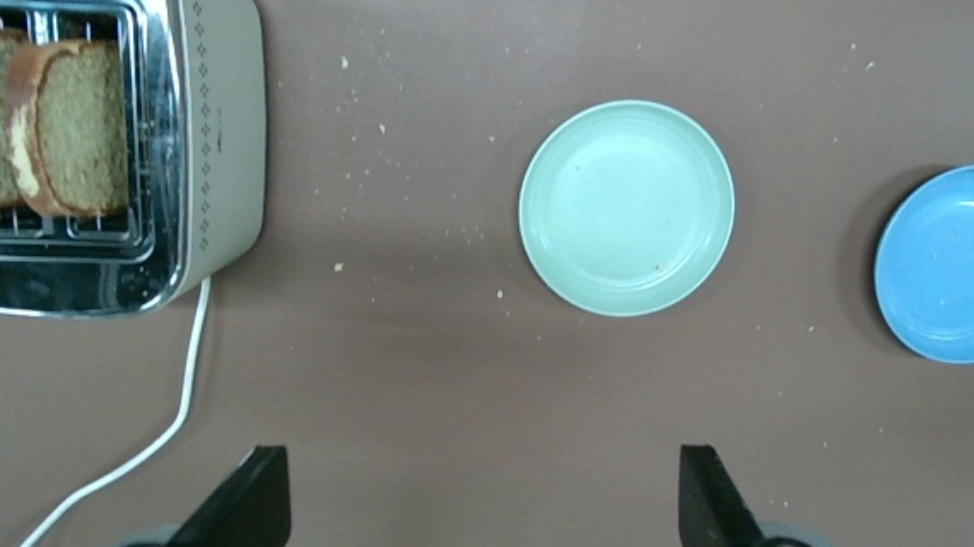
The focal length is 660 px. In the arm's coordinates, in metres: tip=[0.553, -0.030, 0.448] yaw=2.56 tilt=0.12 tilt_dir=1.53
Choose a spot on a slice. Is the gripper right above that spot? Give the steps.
Slice: at (65, 86)
Spot straight below the gripper: (487, 185)
Error right in the picture ≈ -0.237 m
Error up in the picture ≈ 0.097 m
Picture right, in the arm's axes = (cos(yaw), sin(yaw)) = (cos(2.56), sin(2.56)) = (-0.836, 0.549)
Picture up, in the arm's axes = (-sin(yaw), cos(yaw)) = (-0.549, -0.836)
Move = error right × picture right + error up × picture up = -0.237 × (-0.836, 0.549) + 0.097 × (-0.549, -0.836) = (0.145, -0.211) m
Goal = tip + move = (0.553, -0.030) + (0.145, -0.211) = (0.698, -0.241) m
Distance to move = √(0.145² + (-0.211)²) = 0.256 m
Lined up (within 0.02 m)? 0.256 ≥ 0.02, so no
